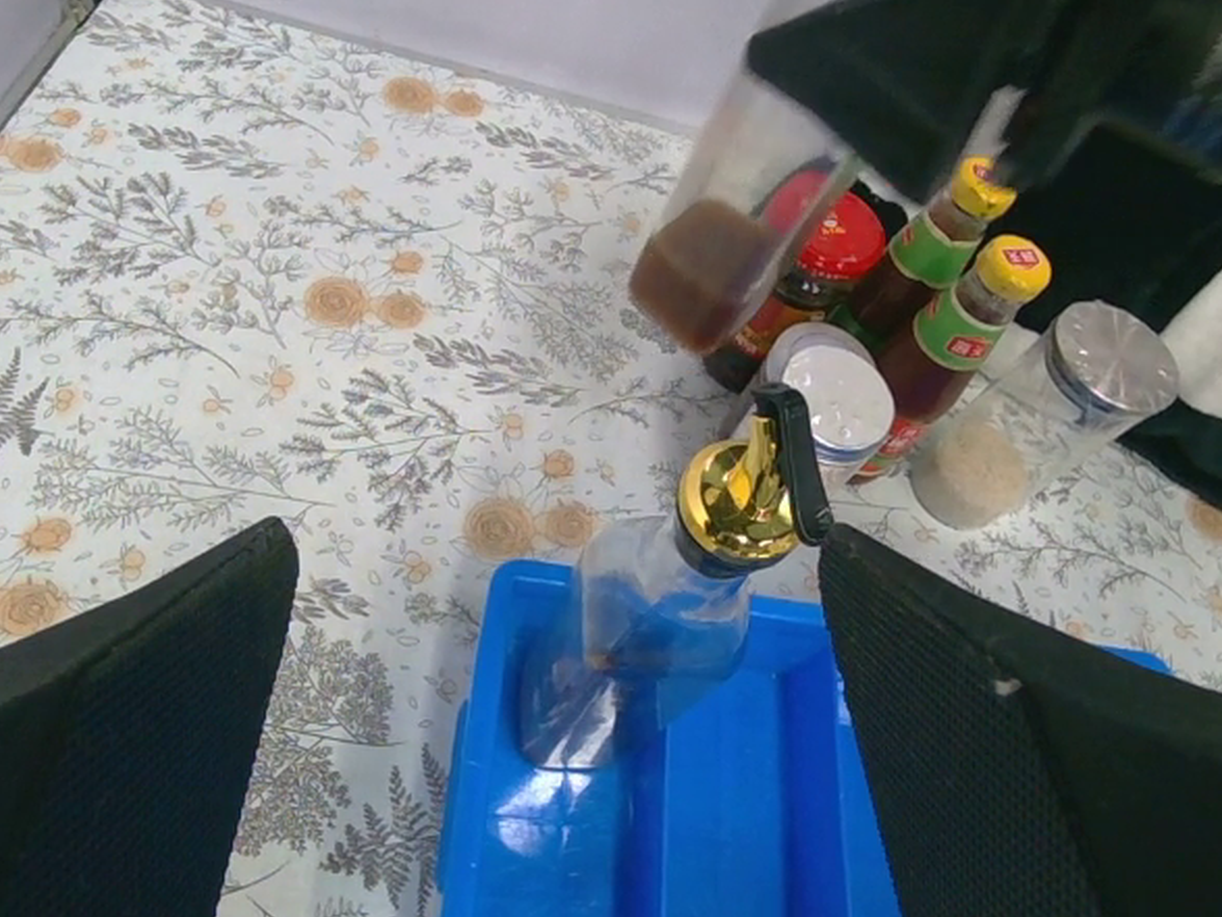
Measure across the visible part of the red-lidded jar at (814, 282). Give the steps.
Physical span: about 14.2 cm
Endpoints: (725, 388), (873, 213)
Apparent span = sqrt((873 - 725)^2 + (388 - 213)^2) = 229 px
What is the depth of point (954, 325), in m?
0.447
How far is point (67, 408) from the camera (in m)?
0.492
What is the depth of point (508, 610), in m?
0.398
